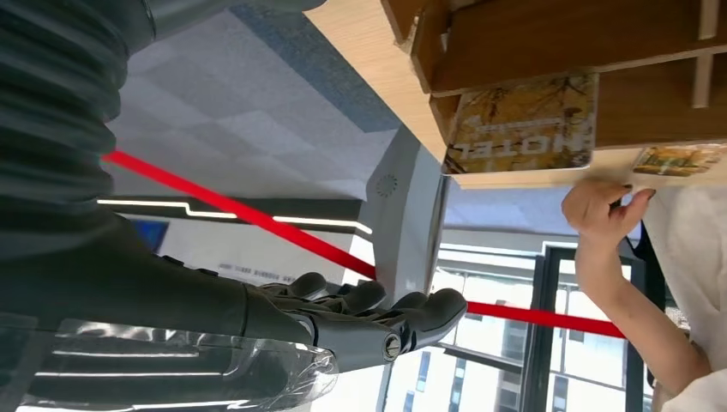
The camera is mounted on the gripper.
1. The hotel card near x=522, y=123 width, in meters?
Roughly 0.054 meters.
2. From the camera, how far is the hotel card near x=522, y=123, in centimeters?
Estimated at 14.0 centimeters.
